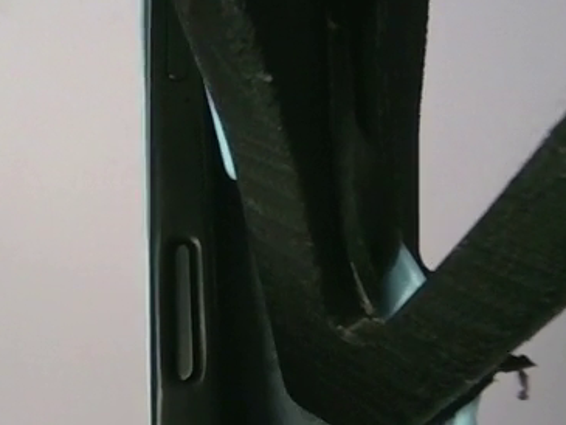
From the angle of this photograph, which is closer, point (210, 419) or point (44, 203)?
point (210, 419)

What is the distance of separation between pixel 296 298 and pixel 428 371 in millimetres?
15

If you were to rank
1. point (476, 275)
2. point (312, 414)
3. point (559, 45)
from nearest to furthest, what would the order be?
point (476, 275)
point (312, 414)
point (559, 45)

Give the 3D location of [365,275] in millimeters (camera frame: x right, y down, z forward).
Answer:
(8, 7, 74)

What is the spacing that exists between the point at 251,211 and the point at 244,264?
1.9cm

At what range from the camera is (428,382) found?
6.8cm

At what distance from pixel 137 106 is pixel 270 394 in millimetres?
427

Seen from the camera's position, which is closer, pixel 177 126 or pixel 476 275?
pixel 476 275

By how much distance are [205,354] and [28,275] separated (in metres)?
0.461

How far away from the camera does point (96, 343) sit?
19.46 inches

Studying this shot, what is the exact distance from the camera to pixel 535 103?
1.501 feet

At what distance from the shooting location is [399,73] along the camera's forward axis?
0.256 ft

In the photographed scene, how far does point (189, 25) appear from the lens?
64 mm

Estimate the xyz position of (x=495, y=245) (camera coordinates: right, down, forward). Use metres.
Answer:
(0.017, 0.003, 0.058)

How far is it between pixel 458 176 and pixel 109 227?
0.246 metres

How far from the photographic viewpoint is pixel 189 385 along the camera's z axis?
76mm

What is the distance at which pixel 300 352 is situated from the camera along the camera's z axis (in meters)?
0.076

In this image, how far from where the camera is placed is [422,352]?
6.7 centimetres

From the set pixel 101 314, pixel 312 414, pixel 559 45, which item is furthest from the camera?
pixel 101 314

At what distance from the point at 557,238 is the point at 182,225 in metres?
0.045

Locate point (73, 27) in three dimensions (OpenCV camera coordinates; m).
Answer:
(-0.156, -0.138, 0.490)

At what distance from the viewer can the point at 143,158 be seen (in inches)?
19.16
